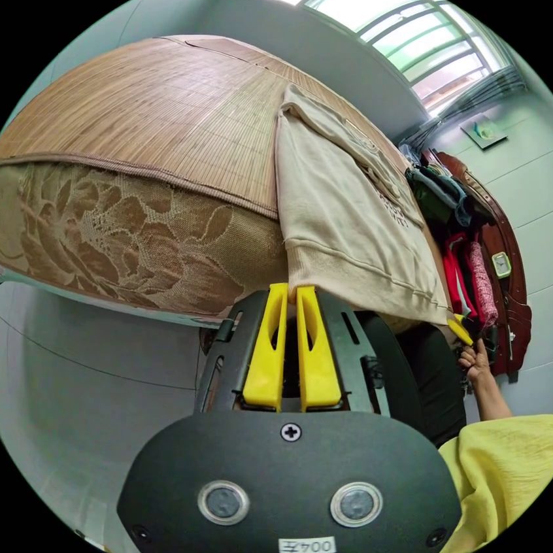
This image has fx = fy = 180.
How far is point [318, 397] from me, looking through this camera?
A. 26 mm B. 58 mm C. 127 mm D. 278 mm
B. 58 mm
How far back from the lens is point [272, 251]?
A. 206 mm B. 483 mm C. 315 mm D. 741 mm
A. 206 mm
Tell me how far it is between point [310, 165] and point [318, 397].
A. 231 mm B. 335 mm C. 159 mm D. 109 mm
B. 335 mm
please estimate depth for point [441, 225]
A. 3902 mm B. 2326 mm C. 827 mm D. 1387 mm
C. 827 mm
